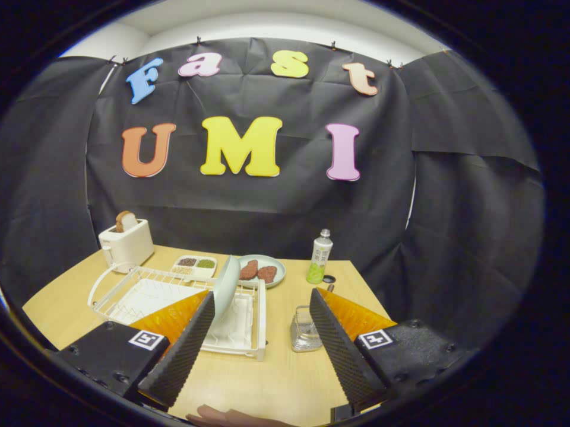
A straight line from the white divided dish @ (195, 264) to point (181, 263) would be 5.4 centimeters long.
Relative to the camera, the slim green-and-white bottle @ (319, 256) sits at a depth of 58.0 centimeters.
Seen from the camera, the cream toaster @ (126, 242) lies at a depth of 45.2 centimeters.
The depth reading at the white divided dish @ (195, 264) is 62.7 centimeters.
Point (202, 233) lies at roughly 81.9 centimeters from the camera.
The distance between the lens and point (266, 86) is 68.3 centimeters.
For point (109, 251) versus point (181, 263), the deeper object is point (181, 263).
